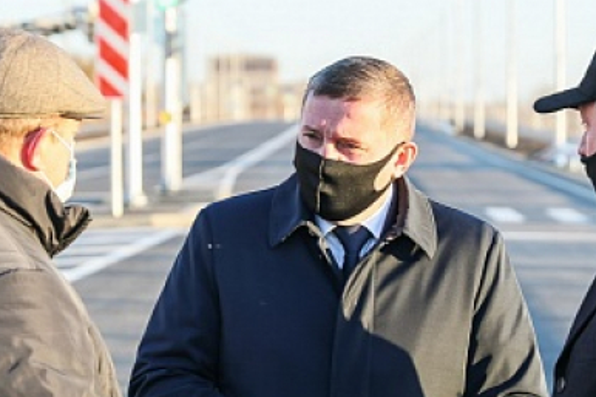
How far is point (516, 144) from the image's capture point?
71672 millimetres

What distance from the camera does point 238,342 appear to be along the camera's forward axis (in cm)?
409

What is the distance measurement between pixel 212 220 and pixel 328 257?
30 centimetres

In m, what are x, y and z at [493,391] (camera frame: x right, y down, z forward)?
(0.44, 0.43, 4.19)

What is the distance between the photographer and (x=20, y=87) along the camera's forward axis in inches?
128

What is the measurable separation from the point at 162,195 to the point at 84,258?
34.8ft

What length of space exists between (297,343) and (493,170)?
46712 millimetres

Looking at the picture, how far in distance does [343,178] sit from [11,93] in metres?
1.07

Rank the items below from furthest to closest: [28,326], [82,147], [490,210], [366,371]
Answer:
[82,147] > [490,210] > [366,371] > [28,326]

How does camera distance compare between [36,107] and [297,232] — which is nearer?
[36,107]

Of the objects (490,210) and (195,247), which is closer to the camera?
(195,247)

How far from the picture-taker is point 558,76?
53792 millimetres

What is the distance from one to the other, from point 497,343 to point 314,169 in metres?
0.58

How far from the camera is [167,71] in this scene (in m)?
32.5

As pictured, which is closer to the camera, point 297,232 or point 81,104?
point 81,104

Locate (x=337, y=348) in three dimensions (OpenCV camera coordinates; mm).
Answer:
(84, 321, 4002)

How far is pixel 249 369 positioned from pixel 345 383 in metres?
0.22

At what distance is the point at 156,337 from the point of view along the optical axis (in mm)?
4189

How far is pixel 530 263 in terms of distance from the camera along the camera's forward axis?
2122 cm

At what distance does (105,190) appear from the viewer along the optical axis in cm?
3727

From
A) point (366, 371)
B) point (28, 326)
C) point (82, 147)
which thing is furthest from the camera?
point (82, 147)

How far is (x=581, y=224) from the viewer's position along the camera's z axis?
2849 centimetres

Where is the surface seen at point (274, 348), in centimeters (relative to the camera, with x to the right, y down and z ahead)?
(-5, 32, 405)
